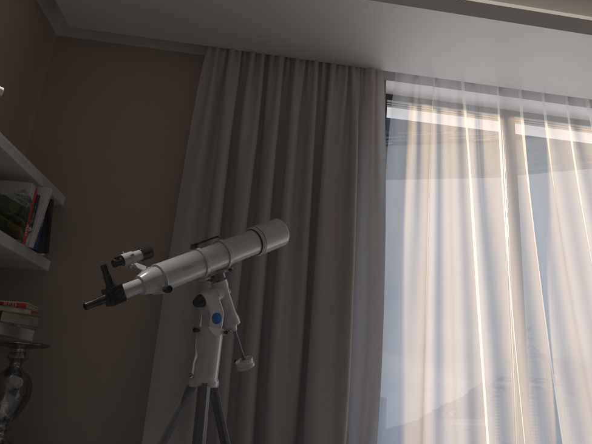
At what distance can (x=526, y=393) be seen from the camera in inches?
103

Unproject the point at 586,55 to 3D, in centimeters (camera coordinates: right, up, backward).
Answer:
(153, 88, -268)

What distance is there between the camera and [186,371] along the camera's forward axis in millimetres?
2440

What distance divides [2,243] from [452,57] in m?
2.30

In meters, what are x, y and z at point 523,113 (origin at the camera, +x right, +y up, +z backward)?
(1.36, 0.65, -3.08)

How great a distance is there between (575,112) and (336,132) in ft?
4.91

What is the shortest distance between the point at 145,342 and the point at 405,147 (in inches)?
65.4

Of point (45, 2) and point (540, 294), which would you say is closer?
point (540, 294)

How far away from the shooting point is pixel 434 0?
99.0 inches

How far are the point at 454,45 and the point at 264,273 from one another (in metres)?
1.53

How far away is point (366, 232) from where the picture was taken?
8.78 feet

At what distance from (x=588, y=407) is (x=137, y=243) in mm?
2387

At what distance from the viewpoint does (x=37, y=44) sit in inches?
111

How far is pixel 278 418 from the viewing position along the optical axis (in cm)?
231

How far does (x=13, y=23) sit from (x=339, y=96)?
159 centimetres

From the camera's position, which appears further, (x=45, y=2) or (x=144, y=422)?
(x=45, y=2)

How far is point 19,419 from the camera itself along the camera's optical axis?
8.09 feet

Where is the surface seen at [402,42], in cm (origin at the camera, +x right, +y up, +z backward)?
(56, 94, -276)

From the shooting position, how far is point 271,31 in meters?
2.79

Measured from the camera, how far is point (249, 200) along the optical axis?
269cm

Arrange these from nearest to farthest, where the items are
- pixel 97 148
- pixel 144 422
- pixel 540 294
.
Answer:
1. pixel 144 422
2. pixel 540 294
3. pixel 97 148

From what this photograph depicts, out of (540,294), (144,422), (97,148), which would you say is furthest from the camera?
(97,148)

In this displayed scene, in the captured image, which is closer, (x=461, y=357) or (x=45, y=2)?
(x=461, y=357)
